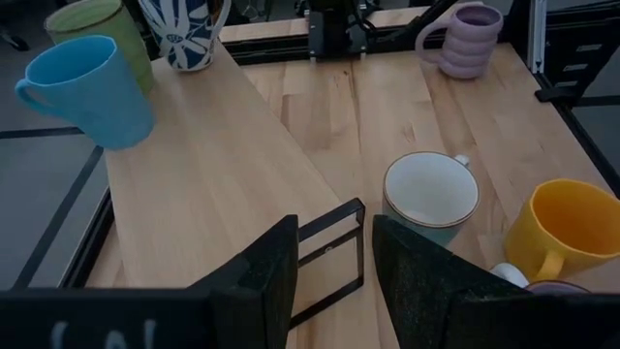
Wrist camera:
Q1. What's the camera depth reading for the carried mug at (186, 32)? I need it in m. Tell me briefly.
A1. Its depth is about 0.378 m.

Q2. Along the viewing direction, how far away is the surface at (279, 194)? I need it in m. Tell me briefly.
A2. Its depth is about 0.288 m.

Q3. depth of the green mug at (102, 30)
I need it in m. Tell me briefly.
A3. Roughly 0.353 m from the viewpoint.

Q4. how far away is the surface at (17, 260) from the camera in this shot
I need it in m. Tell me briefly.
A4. It's about 1.389 m away.

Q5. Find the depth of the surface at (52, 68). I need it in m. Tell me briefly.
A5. Roughly 0.328 m.

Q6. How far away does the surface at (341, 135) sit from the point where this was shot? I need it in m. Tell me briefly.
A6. I'd estimate 0.536 m.

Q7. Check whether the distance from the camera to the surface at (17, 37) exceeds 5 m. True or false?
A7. false

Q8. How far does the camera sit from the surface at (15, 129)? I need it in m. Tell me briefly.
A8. It's 1.970 m away.

